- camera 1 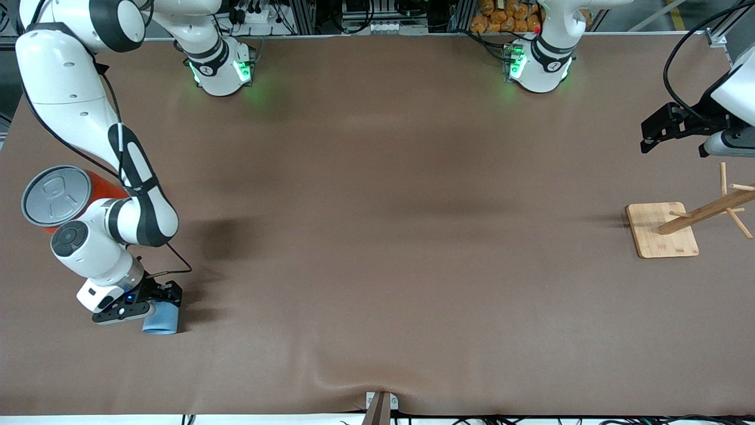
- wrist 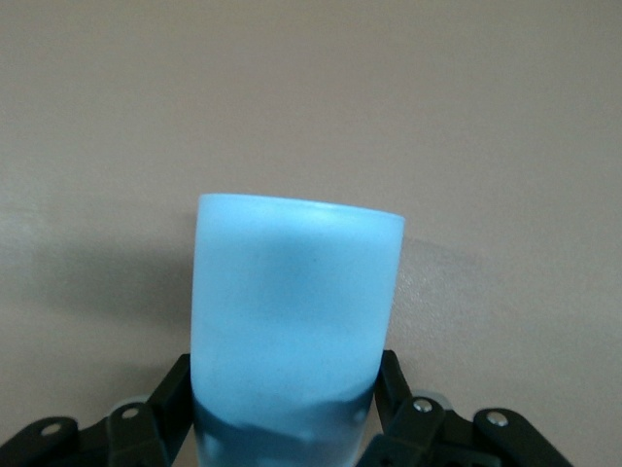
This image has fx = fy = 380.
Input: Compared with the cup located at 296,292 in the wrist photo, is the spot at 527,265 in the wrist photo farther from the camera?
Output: Yes.
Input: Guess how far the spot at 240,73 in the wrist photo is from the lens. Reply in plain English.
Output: Seen from the camera, the spot at 240,73 in the wrist photo lies at a depth of 0.201 m.
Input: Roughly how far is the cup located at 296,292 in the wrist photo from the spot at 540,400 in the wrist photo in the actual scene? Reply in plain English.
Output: Going straight from the cup located at 296,292 in the wrist photo to the spot at 540,400 in the wrist photo covers 0.148 m.
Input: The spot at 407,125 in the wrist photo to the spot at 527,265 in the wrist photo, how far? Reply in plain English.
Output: A straight line from the spot at 407,125 in the wrist photo to the spot at 527,265 in the wrist photo would be 0.094 m long.
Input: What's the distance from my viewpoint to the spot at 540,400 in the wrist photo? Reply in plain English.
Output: In camera coordinates, the spot at 540,400 in the wrist photo has a depth of 0.180 m.
